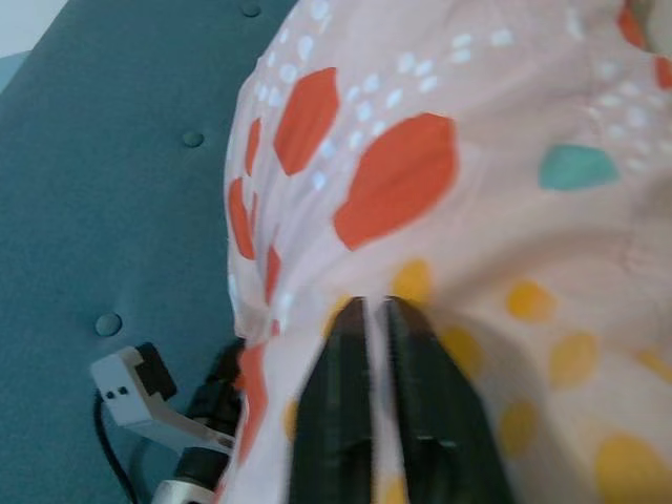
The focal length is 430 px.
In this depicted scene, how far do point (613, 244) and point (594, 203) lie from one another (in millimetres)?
13

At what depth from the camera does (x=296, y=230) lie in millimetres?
193

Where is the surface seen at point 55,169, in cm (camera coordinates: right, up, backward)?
(-32.7, 8.9, -49.0)

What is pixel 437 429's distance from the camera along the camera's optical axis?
0.07 metres

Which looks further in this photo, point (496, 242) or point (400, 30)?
point (400, 30)

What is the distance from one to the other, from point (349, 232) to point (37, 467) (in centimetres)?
39.6

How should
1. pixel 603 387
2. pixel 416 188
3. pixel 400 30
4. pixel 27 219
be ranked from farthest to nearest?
pixel 27 219 > pixel 400 30 > pixel 416 188 > pixel 603 387

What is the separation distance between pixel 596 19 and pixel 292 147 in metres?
0.14

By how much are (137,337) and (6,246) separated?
0.555ft

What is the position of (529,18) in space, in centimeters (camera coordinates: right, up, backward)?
(7.4, 8.7, -16.1)

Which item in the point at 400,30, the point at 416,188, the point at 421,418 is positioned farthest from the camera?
the point at 400,30

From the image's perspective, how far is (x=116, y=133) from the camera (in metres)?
0.52

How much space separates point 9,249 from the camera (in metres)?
0.44

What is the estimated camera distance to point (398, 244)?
0.13m

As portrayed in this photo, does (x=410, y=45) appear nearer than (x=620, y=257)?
No

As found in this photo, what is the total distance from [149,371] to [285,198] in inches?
6.16

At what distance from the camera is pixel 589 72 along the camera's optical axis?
0.489 feet

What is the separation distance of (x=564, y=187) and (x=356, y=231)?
6.8cm

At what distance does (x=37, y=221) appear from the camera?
1.519 feet

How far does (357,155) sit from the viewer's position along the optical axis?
16.9 centimetres

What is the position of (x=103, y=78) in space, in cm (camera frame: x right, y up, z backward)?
(-29.0, 20.9, -52.6)

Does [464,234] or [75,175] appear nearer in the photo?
[464,234]

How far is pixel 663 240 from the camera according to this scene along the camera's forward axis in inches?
4.86
